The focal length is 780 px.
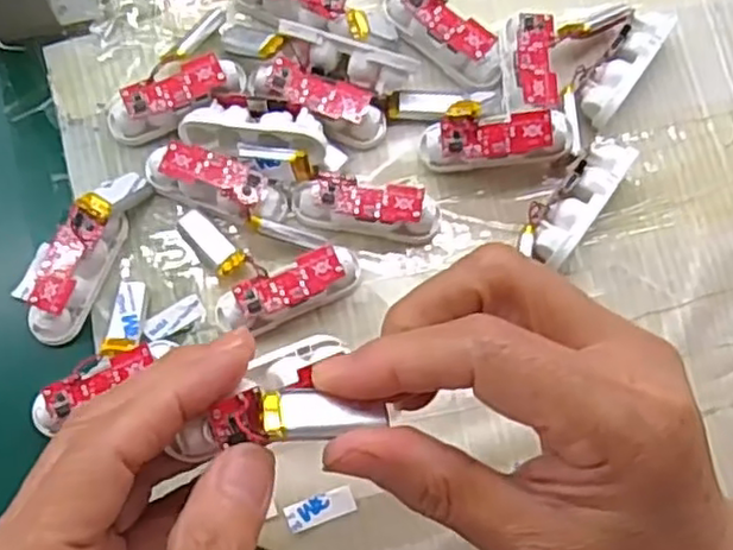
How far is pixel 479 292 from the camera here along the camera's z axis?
0.205 metres

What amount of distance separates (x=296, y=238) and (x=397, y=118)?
0.252ft

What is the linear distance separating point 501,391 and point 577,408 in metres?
0.018

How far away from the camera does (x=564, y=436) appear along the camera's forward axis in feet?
0.631

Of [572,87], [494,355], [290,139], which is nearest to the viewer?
[494,355]

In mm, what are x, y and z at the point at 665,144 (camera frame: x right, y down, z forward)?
(132, -58, 362)

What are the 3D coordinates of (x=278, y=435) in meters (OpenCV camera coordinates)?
(-0.023, 0.042, 0.200)

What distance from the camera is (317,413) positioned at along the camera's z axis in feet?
0.671

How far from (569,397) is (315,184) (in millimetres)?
164

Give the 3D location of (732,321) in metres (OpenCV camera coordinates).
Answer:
(0.151, 0.020, 0.340)

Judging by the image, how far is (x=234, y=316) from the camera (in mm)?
306

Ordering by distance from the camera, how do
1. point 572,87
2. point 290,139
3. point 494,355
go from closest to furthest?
point 494,355 → point 290,139 → point 572,87

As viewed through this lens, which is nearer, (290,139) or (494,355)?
(494,355)

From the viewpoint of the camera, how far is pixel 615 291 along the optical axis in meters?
0.338

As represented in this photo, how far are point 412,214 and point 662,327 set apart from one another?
11.5cm

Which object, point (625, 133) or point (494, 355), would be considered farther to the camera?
point (625, 133)

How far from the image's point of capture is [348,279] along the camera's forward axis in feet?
1.054

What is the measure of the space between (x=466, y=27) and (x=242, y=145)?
4.37 inches

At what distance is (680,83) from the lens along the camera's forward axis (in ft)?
1.216

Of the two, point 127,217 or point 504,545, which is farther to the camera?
point 127,217

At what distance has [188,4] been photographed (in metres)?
0.355

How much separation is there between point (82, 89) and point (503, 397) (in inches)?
9.73

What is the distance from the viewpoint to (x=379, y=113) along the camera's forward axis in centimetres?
34.1
